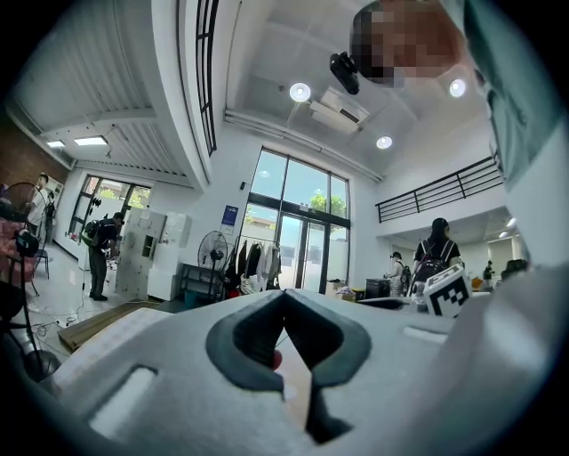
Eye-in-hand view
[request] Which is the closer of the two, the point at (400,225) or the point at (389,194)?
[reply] the point at (400,225)
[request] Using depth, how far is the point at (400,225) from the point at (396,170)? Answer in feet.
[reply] 7.2 feet
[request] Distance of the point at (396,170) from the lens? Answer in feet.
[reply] 13.3 feet
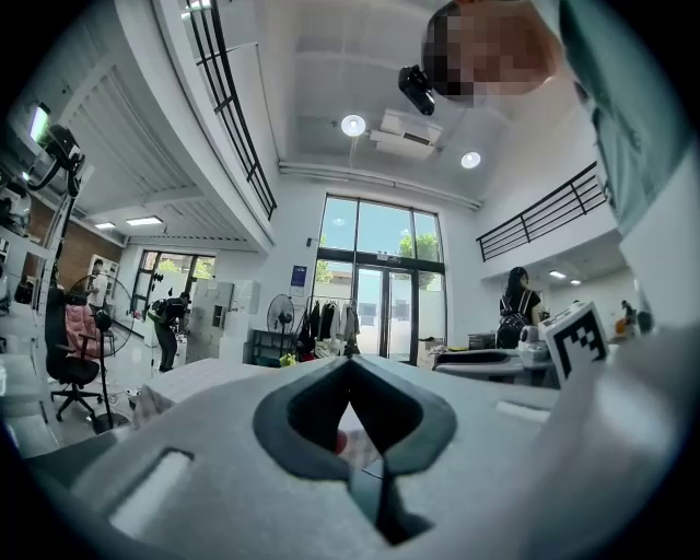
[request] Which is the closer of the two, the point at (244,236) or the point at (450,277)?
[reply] the point at (244,236)
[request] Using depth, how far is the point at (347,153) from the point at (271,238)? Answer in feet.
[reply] 10.8 feet
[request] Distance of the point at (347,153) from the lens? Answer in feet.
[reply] 13.5 feet
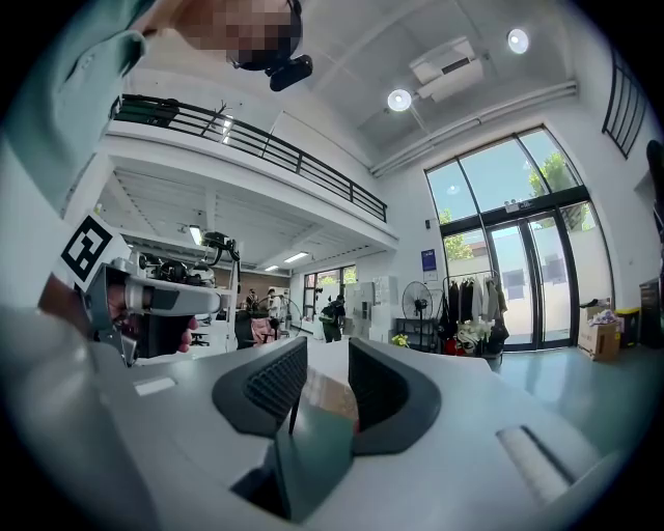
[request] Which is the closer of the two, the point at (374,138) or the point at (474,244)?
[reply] the point at (474,244)
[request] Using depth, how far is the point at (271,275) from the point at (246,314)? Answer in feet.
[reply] 13.2 feet
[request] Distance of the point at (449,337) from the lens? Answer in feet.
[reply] 7.4 feet
